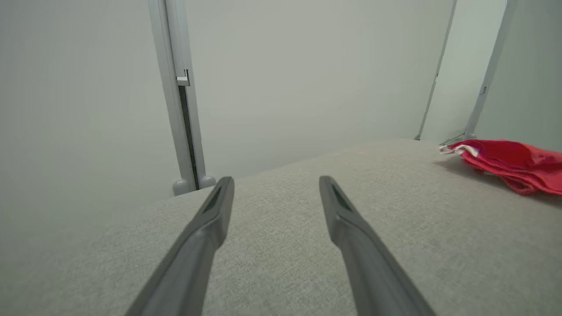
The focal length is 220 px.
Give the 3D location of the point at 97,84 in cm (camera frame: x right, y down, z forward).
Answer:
(-35.1, -16.1, 39.7)

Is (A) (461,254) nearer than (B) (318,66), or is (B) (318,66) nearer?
(A) (461,254)

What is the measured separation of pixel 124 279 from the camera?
0.152 m

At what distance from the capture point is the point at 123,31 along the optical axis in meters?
0.390

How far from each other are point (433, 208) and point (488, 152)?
6.00 inches

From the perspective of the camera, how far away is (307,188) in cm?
27.6

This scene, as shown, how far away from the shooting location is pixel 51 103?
37.0 cm

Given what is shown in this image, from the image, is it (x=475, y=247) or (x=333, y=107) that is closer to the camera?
(x=475, y=247)

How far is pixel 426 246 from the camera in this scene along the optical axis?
7.07 inches

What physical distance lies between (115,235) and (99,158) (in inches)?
13.37

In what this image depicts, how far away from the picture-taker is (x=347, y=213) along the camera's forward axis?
82 millimetres

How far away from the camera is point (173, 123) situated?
1.644 ft

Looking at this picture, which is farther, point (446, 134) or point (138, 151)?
point (446, 134)

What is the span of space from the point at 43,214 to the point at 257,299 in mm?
553

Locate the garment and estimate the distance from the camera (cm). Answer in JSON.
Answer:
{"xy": [509, 165], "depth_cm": 27.4}

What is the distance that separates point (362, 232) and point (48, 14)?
0.558m

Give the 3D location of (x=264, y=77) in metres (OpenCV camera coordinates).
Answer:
(-0.042, -0.239, 0.561)

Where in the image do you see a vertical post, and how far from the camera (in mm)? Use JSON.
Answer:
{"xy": [176, 109], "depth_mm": 494}

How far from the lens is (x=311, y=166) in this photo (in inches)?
13.96
